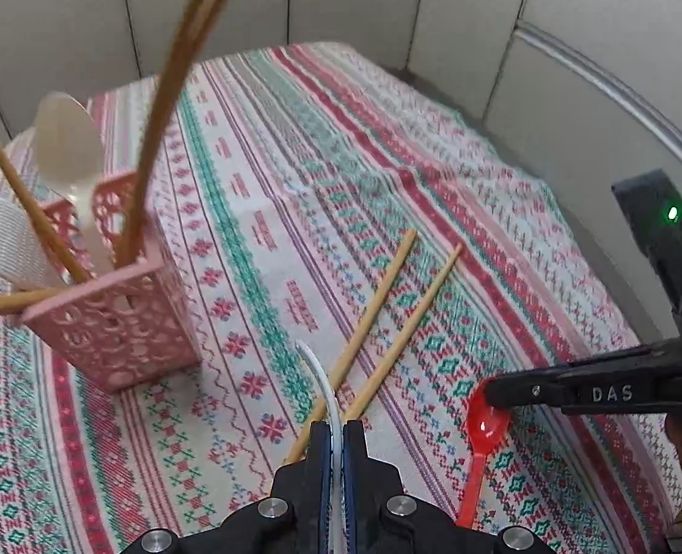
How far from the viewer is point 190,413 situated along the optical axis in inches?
7.76

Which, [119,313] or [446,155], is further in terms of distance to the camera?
[446,155]

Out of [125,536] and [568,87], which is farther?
[568,87]

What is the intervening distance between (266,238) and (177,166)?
0.148 meters

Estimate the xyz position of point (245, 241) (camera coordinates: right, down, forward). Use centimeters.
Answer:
(-7.1, -2.8, 27.6)

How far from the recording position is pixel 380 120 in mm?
412

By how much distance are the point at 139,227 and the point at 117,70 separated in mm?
927

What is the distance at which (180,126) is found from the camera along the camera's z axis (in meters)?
0.388

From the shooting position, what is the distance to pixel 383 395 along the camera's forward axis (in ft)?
0.710

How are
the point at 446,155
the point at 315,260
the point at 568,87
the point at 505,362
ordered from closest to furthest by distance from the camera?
1. the point at 505,362
2. the point at 315,260
3. the point at 446,155
4. the point at 568,87

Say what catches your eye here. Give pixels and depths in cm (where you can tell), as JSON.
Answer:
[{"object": "rice paddle", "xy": [330, 413]}, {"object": "spoon", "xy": [486, 435], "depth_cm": 20.2}, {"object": "pink lattice holder", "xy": [117, 315], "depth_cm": 15.0}]

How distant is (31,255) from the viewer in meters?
0.138

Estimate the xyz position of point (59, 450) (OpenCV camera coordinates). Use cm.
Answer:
(-17.9, 10.1, 16.8)

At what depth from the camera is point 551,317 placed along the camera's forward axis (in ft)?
0.869

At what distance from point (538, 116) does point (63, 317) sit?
3.079 ft

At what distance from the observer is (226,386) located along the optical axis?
210 mm

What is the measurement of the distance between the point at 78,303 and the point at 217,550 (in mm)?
119

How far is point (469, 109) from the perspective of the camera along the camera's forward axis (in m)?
0.962
